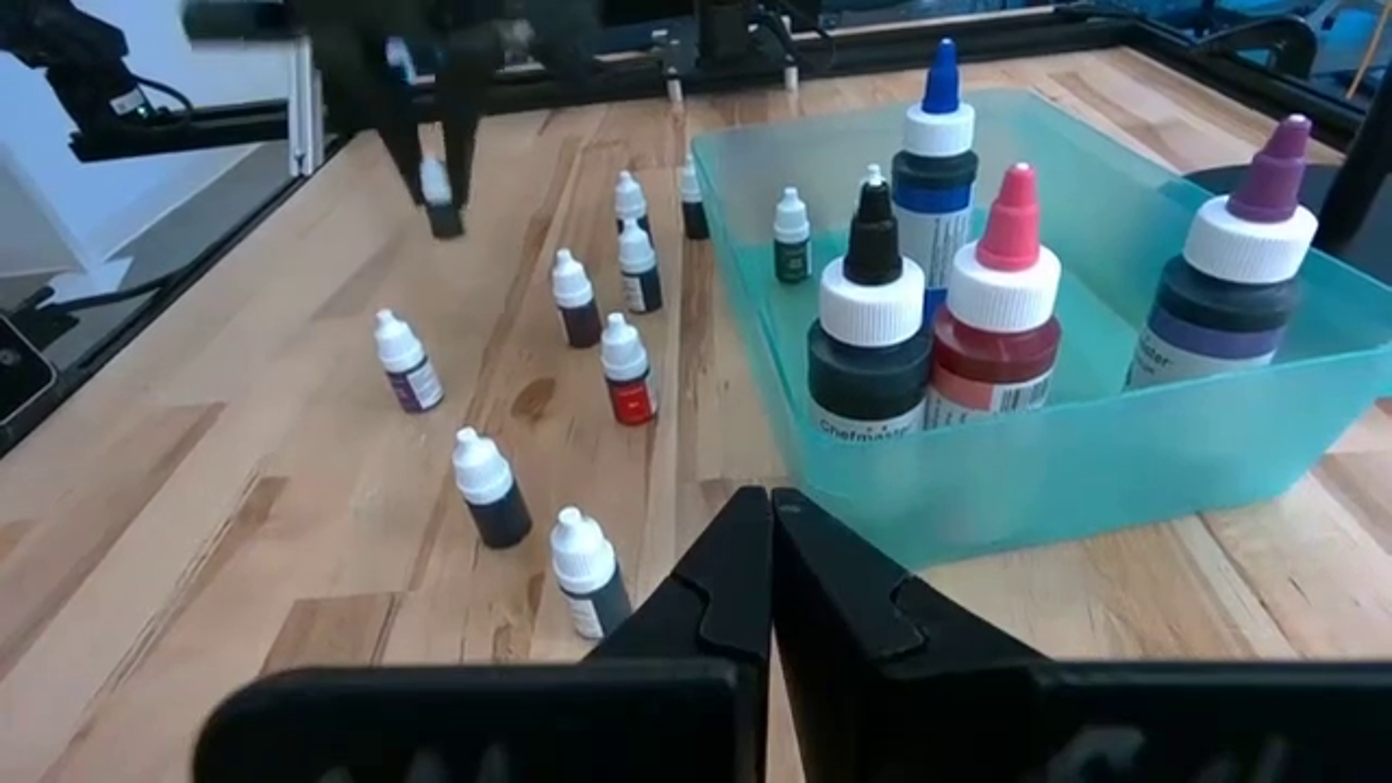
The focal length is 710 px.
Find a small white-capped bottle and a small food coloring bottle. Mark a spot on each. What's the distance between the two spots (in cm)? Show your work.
Small white-capped bottle: at (418, 390), depth ~ 31.2 cm
Small food coloring bottle: at (997, 333), depth ~ 19.0 cm
Offset across the image ~ 20.5 cm
Depth offset = 31.2 - 19.0 = 12.2 cm
Total distance = sqrt(offset across the image**2 + depth offset**2) = sqrt(20.5**2 + 12.2**2) = 23.9 cm
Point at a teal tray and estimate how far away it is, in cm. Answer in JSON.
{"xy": [1114, 460], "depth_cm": 20.5}
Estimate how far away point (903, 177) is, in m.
0.293
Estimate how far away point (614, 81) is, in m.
0.644
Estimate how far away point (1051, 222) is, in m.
0.361
